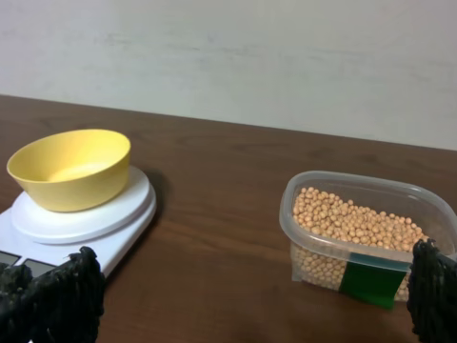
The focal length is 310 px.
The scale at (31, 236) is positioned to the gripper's left.
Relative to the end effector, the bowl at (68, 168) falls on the left.
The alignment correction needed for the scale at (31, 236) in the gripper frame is 8 inches left and 4 inches down.
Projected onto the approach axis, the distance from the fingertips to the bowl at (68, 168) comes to 11 inches.
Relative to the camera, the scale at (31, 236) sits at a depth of 12 inches.
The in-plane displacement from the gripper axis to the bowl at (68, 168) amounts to 9 inches left and 3 inches down.
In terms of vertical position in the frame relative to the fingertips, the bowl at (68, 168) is further up.
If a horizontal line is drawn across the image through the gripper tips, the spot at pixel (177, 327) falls below it.
